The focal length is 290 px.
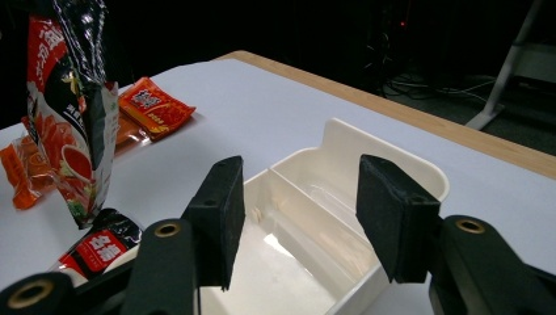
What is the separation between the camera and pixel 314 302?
0.23 meters

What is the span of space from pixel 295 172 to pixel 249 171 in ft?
0.26

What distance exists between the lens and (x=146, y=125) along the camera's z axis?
1.445 ft

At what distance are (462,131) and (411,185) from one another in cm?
40.2

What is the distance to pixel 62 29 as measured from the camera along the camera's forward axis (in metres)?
0.18

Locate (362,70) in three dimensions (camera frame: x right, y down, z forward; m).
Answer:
(0.492, -0.503, 1.644)

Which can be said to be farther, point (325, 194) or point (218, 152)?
point (218, 152)

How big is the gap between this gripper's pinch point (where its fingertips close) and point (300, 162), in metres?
0.19

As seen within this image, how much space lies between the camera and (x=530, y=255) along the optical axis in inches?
9.64

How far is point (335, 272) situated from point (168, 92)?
18.18 inches

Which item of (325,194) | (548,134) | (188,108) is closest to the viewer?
(325,194)

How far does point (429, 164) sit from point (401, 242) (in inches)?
6.25

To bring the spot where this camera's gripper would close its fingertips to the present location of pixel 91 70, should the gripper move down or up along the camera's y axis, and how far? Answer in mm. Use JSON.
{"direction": "up", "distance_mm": 61}

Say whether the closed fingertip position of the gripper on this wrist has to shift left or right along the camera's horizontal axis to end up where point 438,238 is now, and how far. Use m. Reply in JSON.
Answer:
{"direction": "right", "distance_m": 0.030}

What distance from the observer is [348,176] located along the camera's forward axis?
28.0 centimetres

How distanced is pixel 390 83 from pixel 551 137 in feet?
2.88

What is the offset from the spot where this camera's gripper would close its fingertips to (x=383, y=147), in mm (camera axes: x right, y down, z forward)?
(79, -15, 123)

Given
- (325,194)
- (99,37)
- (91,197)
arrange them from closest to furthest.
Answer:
(99,37) → (91,197) → (325,194)

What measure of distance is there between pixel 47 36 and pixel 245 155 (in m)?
0.23

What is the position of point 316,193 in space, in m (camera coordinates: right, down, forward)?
(0.042, 0.039, 0.310)

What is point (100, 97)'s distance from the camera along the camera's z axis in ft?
0.60

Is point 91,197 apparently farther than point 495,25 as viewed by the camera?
No

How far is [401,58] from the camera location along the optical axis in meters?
1.97

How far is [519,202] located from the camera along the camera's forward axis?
28.8cm

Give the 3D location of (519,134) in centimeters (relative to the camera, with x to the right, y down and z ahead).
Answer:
(119.9, -11.3, 139.9)

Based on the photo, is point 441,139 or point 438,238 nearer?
point 438,238

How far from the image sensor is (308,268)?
249 mm
